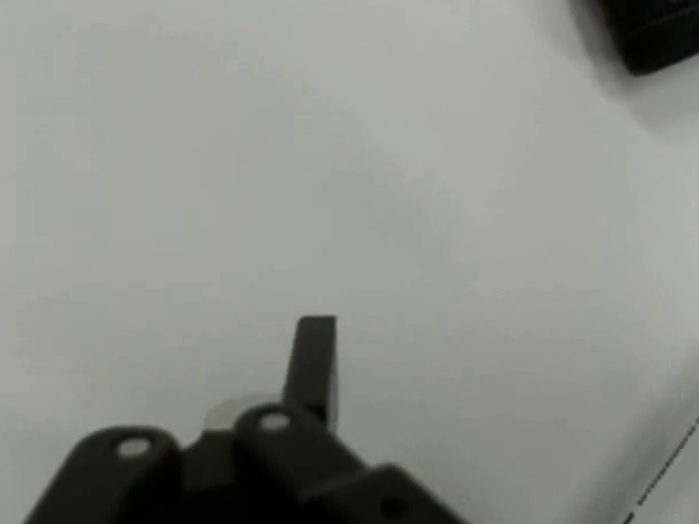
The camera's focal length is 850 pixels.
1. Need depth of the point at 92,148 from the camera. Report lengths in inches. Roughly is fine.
9 in
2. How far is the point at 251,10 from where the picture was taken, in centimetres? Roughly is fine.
23 cm
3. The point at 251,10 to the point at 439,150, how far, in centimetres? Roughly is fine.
6 cm
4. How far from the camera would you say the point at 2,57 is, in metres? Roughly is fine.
0.24 m
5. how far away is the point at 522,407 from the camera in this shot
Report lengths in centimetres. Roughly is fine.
24 cm
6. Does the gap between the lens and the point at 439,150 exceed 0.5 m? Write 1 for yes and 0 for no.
0
